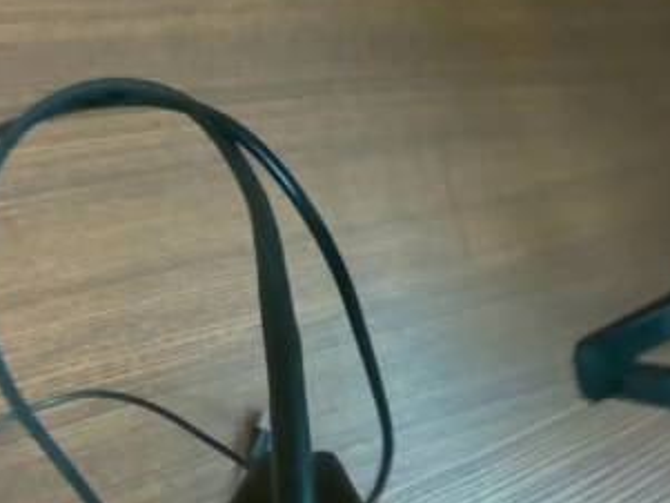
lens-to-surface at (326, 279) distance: 47.8 centimeters
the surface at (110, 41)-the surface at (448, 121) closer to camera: The surface at (110, 41)
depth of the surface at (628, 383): 19.5 centimeters
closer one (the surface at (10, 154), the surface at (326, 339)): The surface at (10, 154)
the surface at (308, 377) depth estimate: 45.5 centimeters
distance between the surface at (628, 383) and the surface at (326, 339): 28.6 centimeters
